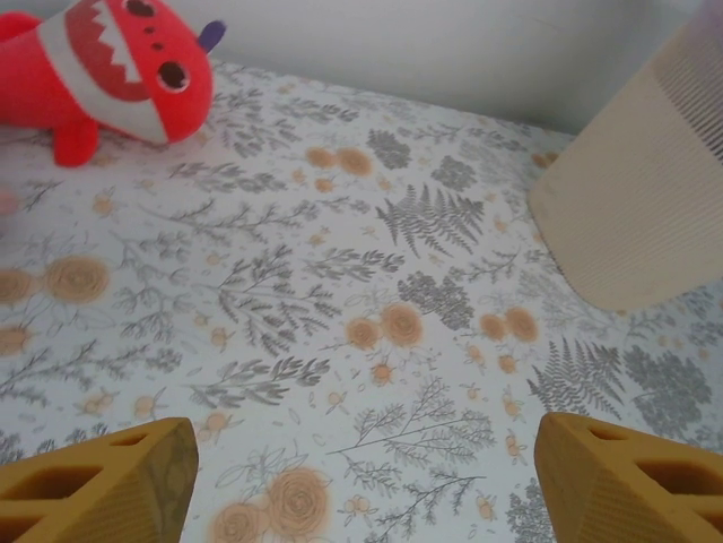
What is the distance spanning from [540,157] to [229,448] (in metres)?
0.587

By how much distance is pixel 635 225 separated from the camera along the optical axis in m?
0.447

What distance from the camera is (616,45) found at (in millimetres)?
645

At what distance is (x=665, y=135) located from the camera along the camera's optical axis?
0.412 meters

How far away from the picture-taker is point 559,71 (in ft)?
2.185

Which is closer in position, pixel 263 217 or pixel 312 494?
pixel 312 494

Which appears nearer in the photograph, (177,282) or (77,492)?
(77,492)

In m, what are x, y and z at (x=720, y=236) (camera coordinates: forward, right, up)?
(0.390, 0.322, 0.031)

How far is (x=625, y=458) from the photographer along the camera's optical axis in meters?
0.069

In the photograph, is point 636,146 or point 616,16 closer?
point 636,146

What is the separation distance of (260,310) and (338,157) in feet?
0.685

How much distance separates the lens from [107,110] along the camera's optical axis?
33.9cm

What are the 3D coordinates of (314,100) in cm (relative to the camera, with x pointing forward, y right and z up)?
(51.9, -4.9, 20.0)

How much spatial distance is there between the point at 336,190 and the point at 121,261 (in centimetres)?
21.5

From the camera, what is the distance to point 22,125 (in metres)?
0.342

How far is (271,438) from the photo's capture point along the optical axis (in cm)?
31.4

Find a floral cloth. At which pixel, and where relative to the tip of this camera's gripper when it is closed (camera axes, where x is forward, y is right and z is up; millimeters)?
[339, 261], offset (323, -18, 44)

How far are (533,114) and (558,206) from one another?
27.6cm
